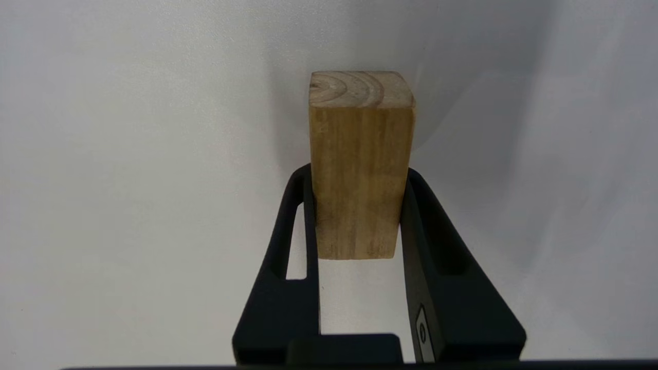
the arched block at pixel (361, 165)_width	2.8 cm
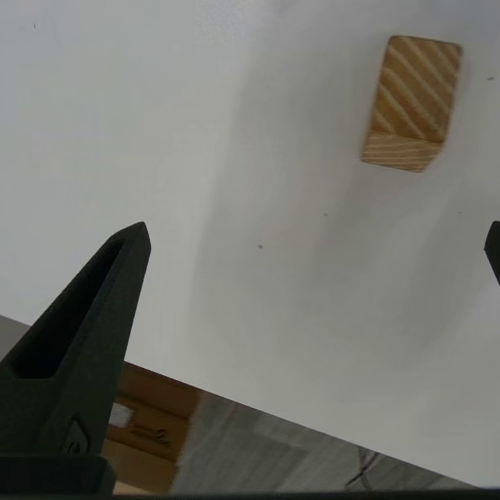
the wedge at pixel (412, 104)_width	2.6 cm
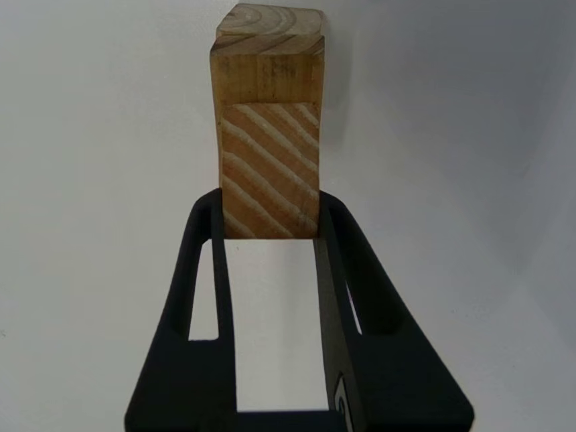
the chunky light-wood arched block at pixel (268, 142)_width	2.4 cm
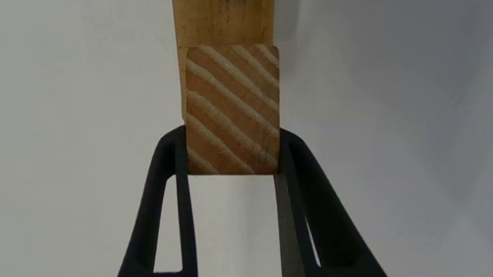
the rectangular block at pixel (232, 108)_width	2.4 cm
